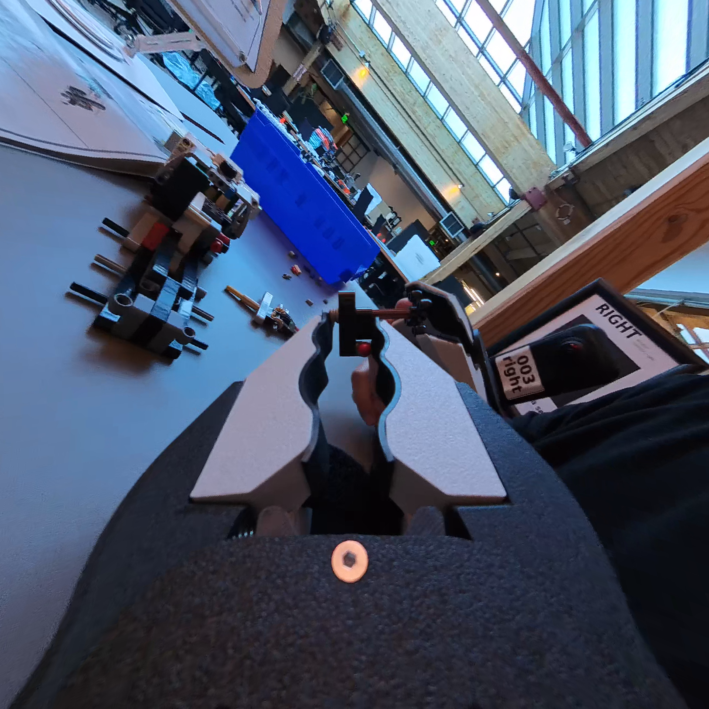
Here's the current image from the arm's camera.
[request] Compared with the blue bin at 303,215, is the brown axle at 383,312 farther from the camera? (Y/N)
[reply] N
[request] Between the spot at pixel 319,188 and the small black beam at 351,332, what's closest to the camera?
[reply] the small black beam at 351,332
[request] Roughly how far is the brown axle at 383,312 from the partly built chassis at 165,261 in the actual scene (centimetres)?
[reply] around 14.0 centimetres
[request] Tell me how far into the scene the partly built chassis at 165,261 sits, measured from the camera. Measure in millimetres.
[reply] around 181 millimetres
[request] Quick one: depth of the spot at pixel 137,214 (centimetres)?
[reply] around 23.3 centimetres
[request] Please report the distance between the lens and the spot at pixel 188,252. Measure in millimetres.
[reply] around 215 millimetres
